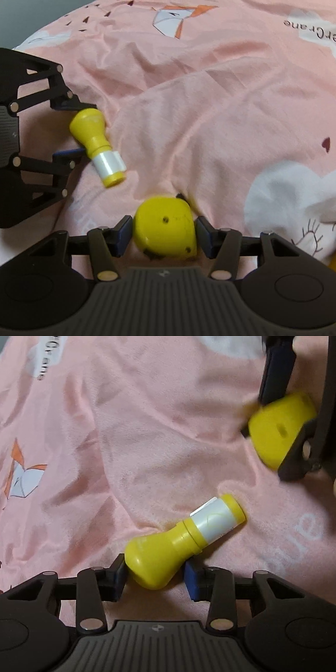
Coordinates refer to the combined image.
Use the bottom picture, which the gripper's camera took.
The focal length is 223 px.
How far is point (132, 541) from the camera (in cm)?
13.5
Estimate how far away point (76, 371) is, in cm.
21.9
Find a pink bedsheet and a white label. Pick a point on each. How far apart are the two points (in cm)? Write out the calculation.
Pink bedsheet: pixel (126, 427), depth ~ 16.6 cm
White label: pixel (215, 520), depth ~ 12.6 cm
Offset in the image plane ~ 9.1 cm
Depth offset = 16.6 - 12.6 = 4.0 cm
Distance = sqrt(offset in the image plane**2 + depth offset**2) = sqrt(9.1**2 + 4.0**2) = 9.9 cm
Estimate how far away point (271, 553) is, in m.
0.118
